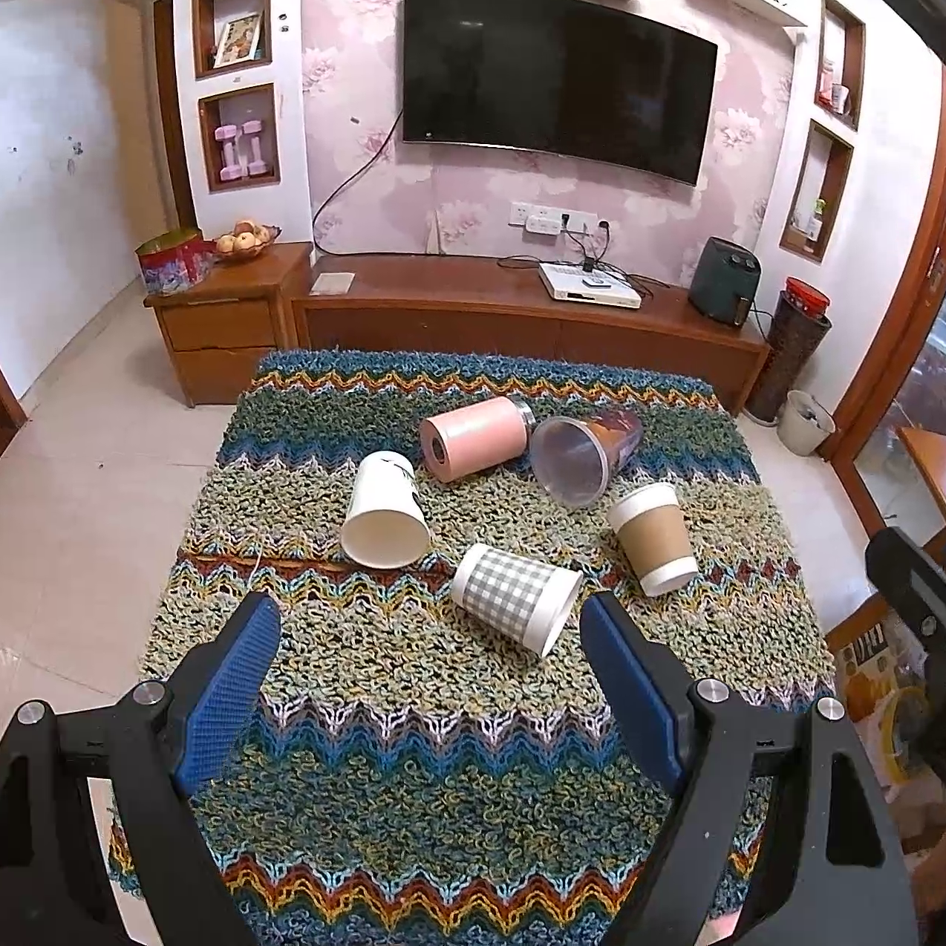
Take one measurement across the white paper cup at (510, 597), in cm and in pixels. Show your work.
Physical span ≈ 5.7 cm
Opposite edges: (495, 628), (529, 559)
Span in the image = sqrt((529 - 495)^2 + (628 - 559)^2) = 77 px
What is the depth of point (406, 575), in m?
0.390
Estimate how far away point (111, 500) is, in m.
1.241
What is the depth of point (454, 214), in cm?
148.1
